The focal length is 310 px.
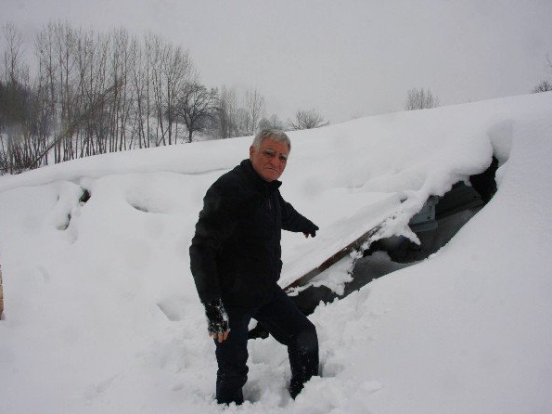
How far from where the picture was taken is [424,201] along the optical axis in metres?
3.02

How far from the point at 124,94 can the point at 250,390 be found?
2173cm

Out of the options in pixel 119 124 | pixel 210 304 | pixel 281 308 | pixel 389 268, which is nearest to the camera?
pixel 210 304

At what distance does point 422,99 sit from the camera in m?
36.1

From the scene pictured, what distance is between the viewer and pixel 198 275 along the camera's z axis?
5.04ft

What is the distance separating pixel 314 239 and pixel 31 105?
70.4 feet

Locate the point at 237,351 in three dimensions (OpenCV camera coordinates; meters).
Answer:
(-0.21, 0.78, 1.71)

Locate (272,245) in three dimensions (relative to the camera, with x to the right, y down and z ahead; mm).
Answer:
(-21, 218, 1780)

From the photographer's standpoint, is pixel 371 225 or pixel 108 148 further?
pixel 108 148

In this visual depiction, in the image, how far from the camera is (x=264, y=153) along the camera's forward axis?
173cm

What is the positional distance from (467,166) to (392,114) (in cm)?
282

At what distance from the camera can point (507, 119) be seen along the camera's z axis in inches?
124

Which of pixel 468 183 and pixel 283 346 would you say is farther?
pixel 468 183

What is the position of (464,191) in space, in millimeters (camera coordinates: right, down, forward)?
(2410, -195, 4035)

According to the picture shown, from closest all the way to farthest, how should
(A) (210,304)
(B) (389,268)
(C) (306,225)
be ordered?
(A) (210,304) < (C) (306,225) < (B) (389,268)

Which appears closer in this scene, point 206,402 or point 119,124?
point 206,402

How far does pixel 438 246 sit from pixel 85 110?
20511mm

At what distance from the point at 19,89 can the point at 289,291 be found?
74.0 ft

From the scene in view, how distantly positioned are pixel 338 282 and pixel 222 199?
1.59 metres

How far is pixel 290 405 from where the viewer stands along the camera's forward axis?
1.80m

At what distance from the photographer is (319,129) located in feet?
21.9

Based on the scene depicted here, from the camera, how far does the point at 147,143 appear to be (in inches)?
874

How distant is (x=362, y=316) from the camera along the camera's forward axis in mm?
2192
